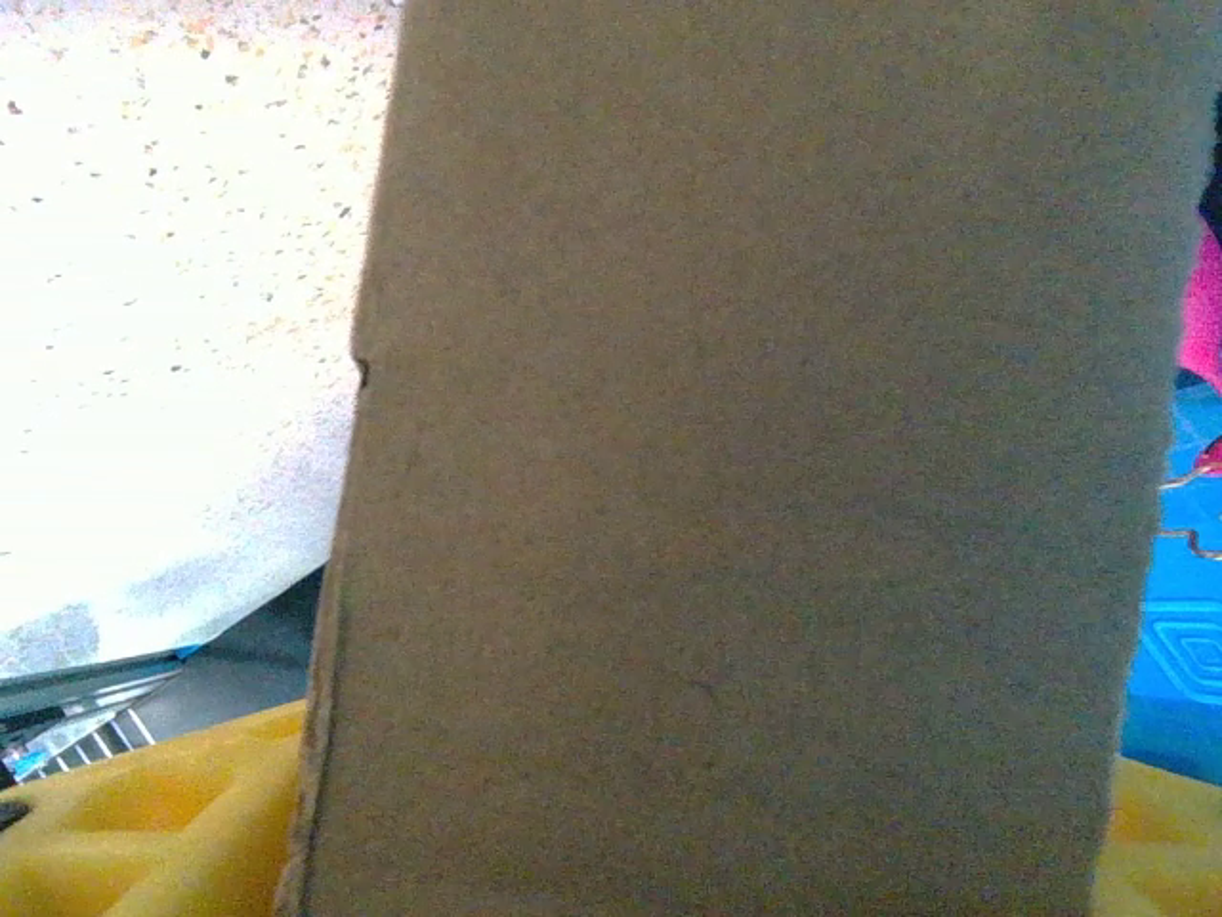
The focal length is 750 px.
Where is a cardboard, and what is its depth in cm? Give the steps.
Location: (766, 325)
Edges: (359, 409), (1154, 514)
Size in the image = √((1154 − 359)² + (514 − 409)²) = 802 px
True size ≈ 5.8 cm
Depth = focal length × true size ÷ size in the image = 750 × 5.8 ÷ 802 = 5.4 cm
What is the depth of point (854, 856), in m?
0.054
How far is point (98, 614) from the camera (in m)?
0.398
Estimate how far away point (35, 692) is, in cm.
45.3
